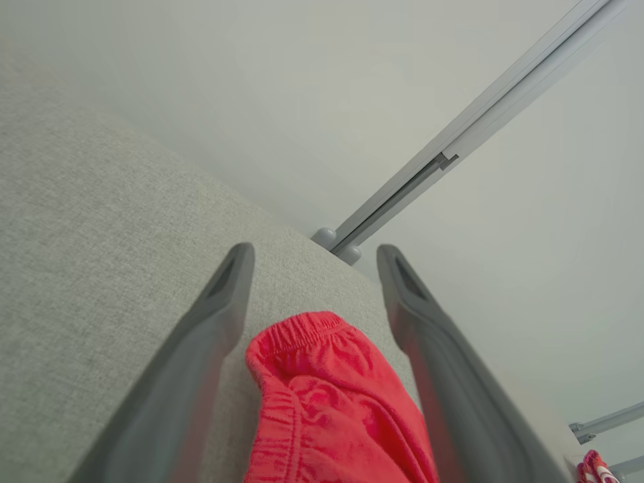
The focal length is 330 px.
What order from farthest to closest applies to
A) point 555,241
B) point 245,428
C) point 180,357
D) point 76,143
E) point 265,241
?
point 555,241 → point 265,241 → point 76,143 → point 245,428 → point 180,357

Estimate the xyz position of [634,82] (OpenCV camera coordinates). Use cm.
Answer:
(47.4, -24.1, 45.9)

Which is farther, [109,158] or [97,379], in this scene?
[109,158]

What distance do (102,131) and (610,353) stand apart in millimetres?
1171

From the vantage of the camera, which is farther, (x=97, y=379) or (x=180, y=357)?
(x=97, y=379)

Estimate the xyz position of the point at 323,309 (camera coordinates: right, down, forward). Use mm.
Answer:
(1, 57, 275)

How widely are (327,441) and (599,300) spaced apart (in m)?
0.87

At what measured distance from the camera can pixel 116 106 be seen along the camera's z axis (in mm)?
532

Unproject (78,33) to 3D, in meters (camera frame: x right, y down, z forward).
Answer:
(-0.369, -0.315, 0.470)

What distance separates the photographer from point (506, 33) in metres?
0.44

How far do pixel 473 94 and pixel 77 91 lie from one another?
0.51m

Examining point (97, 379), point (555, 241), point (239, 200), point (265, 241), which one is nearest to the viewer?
point (97, 379)

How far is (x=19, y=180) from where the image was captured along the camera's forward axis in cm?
17.5

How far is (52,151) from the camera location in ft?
0.67

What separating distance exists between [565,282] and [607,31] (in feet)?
1.61

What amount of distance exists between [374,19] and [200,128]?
322 mm

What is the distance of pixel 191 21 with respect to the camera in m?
0.46

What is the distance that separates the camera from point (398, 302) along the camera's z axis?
8.2 centimetres

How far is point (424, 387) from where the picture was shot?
71mm

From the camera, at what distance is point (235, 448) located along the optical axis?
0.16 m

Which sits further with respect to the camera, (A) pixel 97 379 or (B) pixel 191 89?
(B) pixel 191 89

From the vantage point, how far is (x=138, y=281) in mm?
184

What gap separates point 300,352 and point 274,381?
0.083 ft
